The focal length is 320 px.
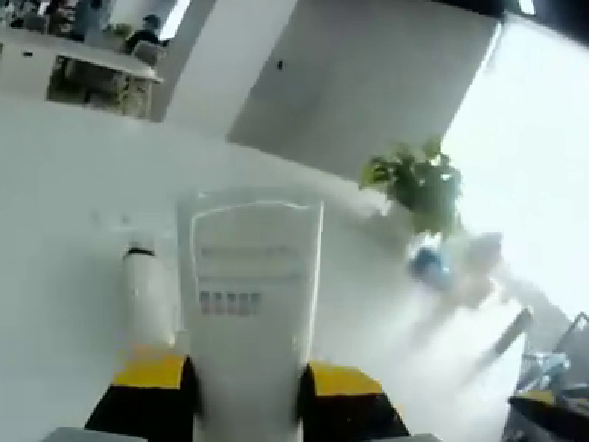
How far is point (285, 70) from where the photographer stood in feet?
10.446

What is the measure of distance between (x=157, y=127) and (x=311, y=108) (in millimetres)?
2296

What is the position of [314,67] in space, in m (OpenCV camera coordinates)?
(0.233, -1.514, 2.964)

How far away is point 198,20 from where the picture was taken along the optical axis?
7.180ft

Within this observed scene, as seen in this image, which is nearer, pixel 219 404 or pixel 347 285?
pixel 219 404

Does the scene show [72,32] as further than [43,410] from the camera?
Yes

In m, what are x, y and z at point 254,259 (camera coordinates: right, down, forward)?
(-0.012, 0.012, 0.095)

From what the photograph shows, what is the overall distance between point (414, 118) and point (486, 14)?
3.870 feet

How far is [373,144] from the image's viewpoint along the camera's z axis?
2580mm

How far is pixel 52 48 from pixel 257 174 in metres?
1.854

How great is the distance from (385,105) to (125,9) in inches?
197.01

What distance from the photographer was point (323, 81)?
289.4 cm

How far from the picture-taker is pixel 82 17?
255.6 cm

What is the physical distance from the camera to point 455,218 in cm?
96.1

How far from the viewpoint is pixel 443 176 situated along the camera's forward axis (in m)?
0.954

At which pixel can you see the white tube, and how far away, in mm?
(247, 342), 96 mm

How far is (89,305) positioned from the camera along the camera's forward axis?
27.2cm

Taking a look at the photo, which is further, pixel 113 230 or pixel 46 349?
pixel 113 230
